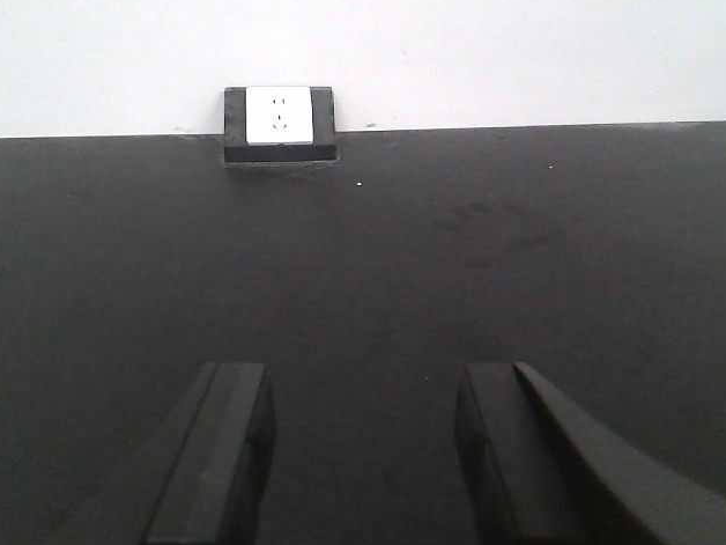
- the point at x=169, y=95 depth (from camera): 0.767m
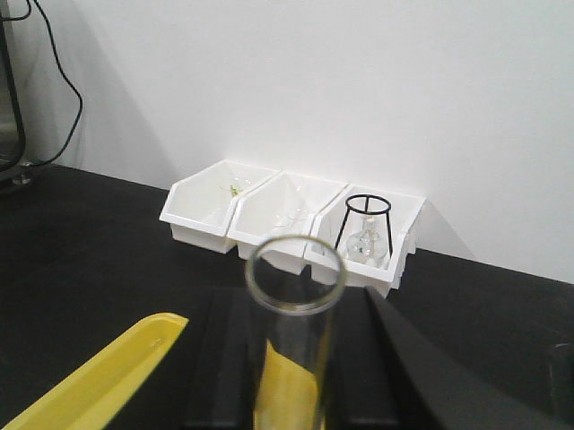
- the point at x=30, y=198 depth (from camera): 1.106m
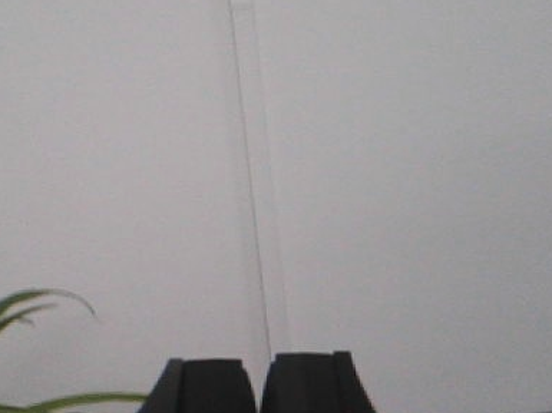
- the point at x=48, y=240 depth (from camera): 0.843m
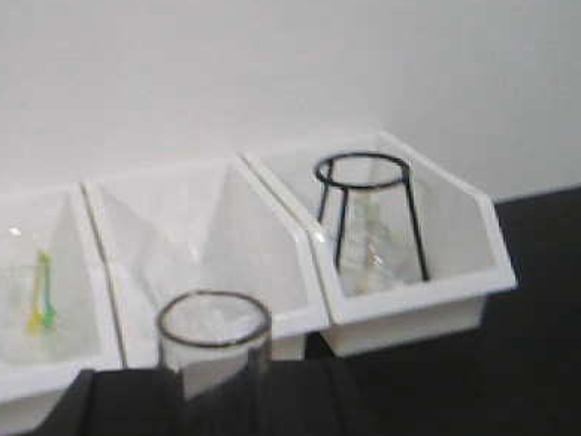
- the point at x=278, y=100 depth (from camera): 0.730m
